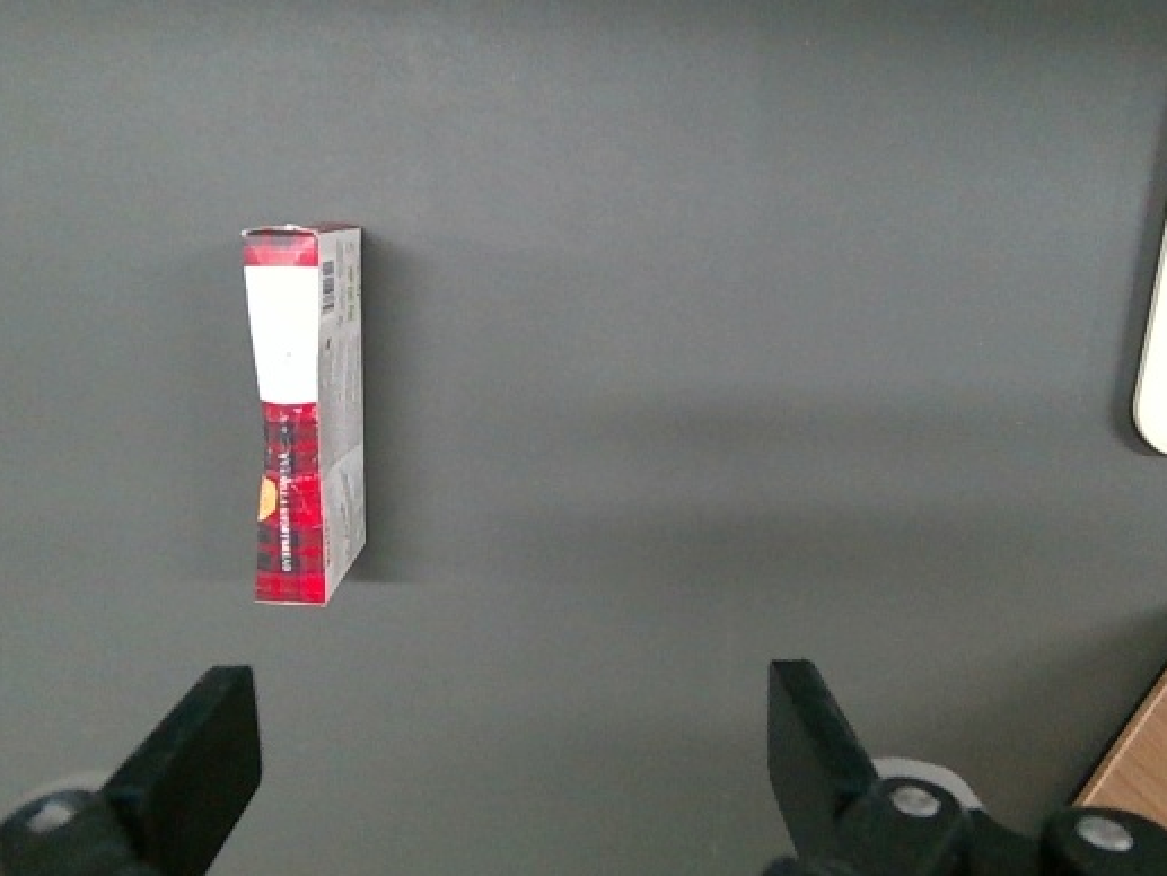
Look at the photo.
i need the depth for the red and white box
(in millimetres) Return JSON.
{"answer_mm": 436}
